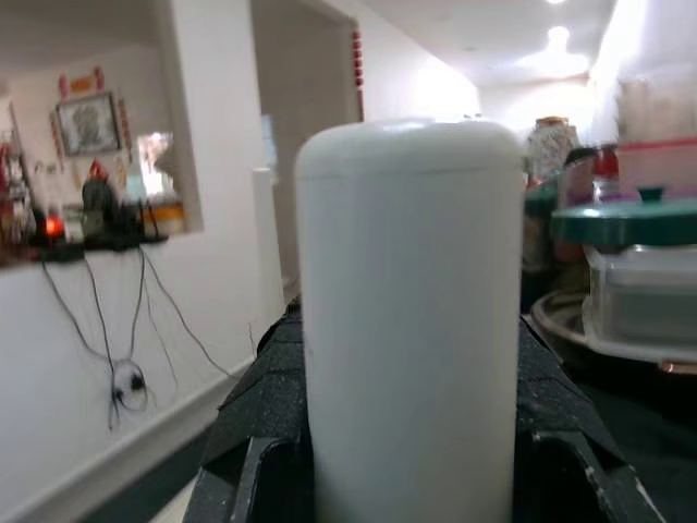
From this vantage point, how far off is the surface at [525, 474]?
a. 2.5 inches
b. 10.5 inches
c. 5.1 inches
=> a.
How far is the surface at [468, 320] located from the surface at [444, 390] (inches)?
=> 0.4 inches
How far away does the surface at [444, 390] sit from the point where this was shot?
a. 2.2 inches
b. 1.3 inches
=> a.
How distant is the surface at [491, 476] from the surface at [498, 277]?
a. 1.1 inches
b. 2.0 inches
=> a.
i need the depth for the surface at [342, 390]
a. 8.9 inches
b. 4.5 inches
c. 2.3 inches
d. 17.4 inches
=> c.
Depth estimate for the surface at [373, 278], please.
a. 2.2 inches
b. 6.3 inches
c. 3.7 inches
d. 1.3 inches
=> a.
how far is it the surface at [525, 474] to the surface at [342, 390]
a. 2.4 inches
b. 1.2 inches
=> b.
